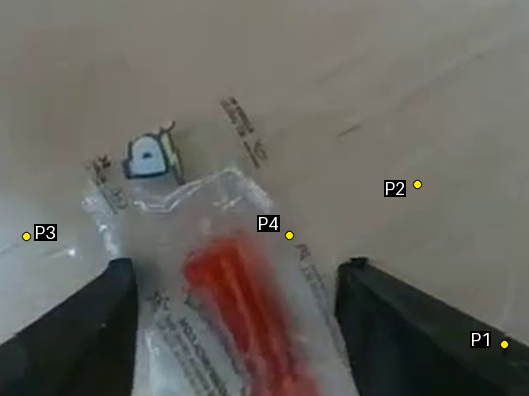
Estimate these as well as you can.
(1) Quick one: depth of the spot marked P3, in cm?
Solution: ~10.2 centimeters
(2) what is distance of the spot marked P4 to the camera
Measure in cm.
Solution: ~10.3 centimeters
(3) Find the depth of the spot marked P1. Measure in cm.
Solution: ~7.8 centimeters
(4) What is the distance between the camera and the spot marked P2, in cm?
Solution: ~10.1 centimeters
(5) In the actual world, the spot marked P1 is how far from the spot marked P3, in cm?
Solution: ~7.7 centimeters
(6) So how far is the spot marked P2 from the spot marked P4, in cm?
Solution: ~2.2 centimeters
